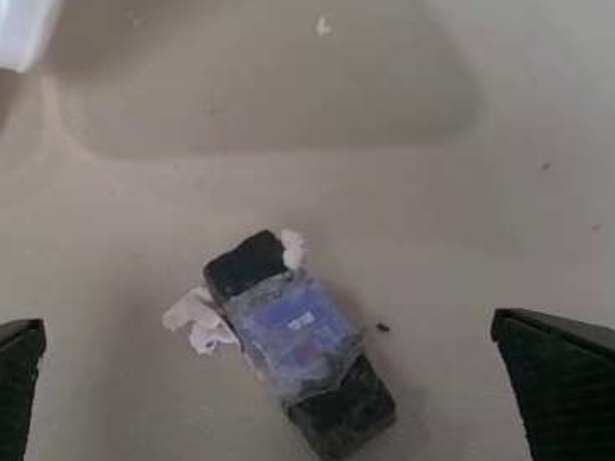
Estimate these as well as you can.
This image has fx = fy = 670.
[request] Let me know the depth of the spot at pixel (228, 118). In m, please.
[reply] 0.151 metres from the camera.
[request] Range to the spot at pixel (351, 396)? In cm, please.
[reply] The camera is 10.4 centimetres from the spot at pixel (351, 396).
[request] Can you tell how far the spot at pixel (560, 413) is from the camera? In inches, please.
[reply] About 3.4 inches from the camera.
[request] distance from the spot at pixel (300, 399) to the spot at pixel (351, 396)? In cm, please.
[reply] The distance is about 0.8 centimetres.
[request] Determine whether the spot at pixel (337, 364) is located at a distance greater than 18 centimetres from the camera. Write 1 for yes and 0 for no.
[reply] 0
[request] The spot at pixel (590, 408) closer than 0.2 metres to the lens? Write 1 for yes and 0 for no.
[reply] 1
